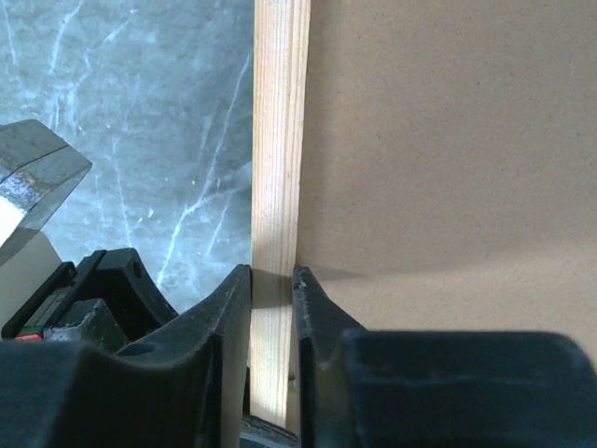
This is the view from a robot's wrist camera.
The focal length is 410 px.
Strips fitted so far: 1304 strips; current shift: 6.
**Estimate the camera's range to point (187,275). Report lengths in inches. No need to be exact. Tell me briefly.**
It's about 13 inches away.

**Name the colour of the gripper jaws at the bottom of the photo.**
The gripper jaws are black.

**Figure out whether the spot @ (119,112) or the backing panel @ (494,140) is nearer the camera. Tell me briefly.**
The backing panel, I think.

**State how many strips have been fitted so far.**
So far, 1304 strips have been fitted.

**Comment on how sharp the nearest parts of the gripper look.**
Somewhat blurry.

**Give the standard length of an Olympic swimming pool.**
50 metres.

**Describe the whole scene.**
A gripper is positioned around a narrow strip of light wood that runs up the photo. To the right is a flat brown panel, and to the left is a blue-grey surface with pale streaks. Part of a white and black device shows at the left edge.

